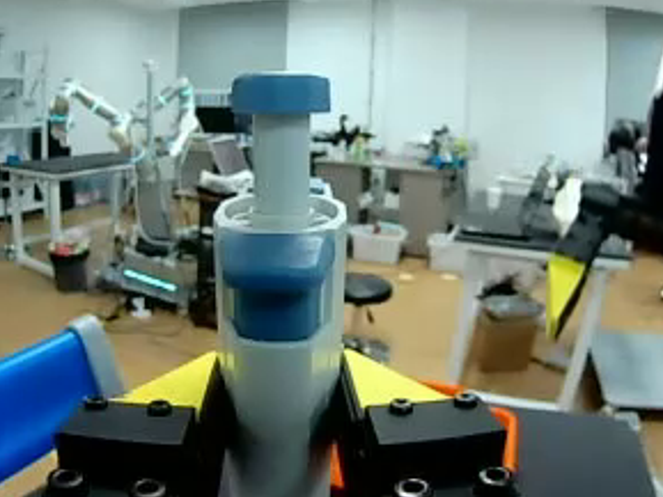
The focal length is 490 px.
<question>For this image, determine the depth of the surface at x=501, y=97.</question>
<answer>The range from the camera to the surface at x=501, y=97 is 4.76 m.</answer>
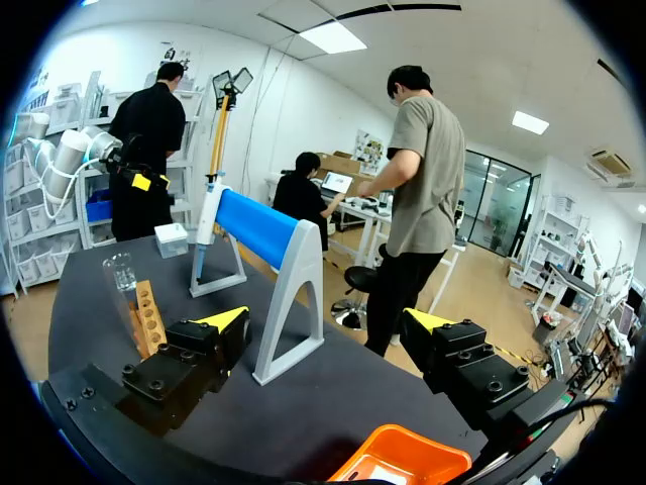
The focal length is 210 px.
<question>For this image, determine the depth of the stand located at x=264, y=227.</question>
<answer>The range from the camera to the stand located at x=264, y=227 is 0.29 m.</answer>
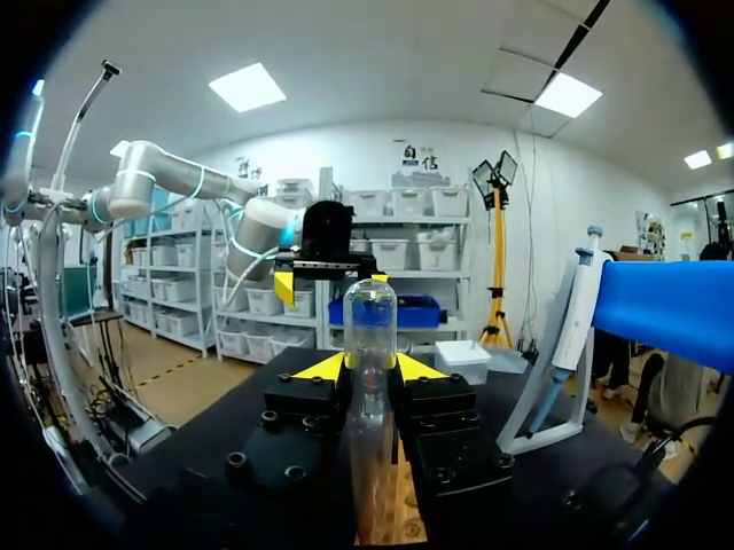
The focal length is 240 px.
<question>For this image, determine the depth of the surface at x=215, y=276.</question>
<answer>The range from the camera to the surface at x=215, y=276 is 2.04 m.</answer>
